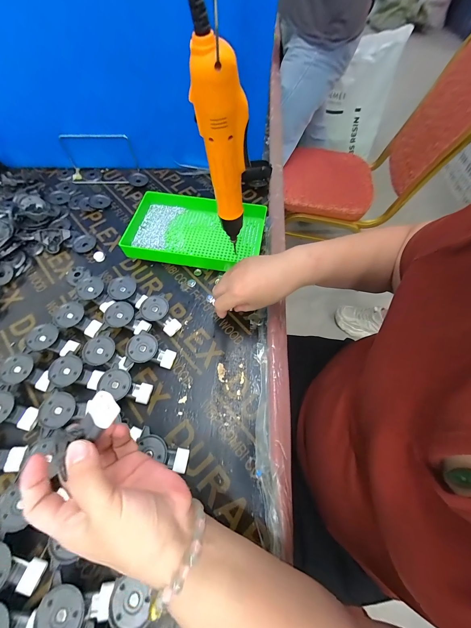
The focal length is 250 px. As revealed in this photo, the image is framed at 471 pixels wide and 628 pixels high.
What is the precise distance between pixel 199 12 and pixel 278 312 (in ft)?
1.072

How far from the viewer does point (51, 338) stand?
367mm

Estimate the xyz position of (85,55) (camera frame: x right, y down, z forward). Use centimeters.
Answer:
(-23.6, -40.8, 39.5)

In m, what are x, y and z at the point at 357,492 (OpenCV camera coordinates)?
(0.140, 0.206, 0.289)

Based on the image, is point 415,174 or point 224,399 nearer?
point 224,399

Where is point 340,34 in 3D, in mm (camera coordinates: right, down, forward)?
(323, -858, 770)

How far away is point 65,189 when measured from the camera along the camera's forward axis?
21.97 inches

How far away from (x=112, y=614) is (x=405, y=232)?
56.3 centimetres

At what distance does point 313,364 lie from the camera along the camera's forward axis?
1.941ft

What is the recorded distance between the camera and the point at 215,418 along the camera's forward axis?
1.119 feet

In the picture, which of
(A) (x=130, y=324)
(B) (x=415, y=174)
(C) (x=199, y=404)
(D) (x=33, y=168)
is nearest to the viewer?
(C) (x=199, y=404)

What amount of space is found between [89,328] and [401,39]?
5.950 feet

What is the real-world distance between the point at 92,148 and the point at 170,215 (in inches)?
10.14

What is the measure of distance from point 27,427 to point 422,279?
50.2 cm

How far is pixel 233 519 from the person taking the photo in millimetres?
291

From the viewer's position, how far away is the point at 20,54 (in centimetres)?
41.3

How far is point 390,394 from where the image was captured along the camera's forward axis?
0.831ft

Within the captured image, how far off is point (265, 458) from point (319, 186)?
1.204m

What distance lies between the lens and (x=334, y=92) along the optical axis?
127.1cm

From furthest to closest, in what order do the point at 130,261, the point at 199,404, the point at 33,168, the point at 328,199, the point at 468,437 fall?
the point at 328,199, the point at 33,168, the point at 130,261, the point at 199,404, the point at 468,437

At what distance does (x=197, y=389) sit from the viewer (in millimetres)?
359

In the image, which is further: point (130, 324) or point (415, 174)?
point (415, 174)

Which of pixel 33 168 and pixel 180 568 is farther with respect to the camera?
pixel 33 168
